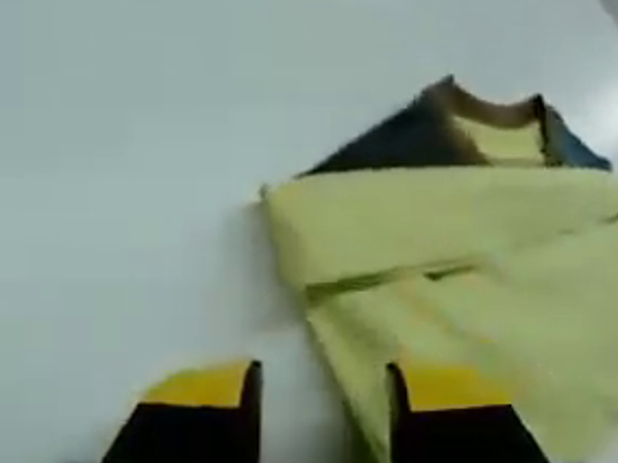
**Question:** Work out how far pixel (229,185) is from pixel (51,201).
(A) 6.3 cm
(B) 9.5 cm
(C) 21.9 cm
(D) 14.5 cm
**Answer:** (A)

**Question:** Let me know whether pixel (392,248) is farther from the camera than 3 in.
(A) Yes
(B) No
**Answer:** (A)

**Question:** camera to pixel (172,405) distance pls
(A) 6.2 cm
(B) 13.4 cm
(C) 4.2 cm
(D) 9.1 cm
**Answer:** (D)

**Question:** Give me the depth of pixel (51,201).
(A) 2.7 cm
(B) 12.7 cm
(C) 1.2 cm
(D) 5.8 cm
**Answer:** (B)

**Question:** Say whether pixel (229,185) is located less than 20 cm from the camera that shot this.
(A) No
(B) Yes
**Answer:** (B)

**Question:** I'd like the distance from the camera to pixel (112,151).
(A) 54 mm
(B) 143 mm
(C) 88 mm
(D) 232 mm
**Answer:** (B)

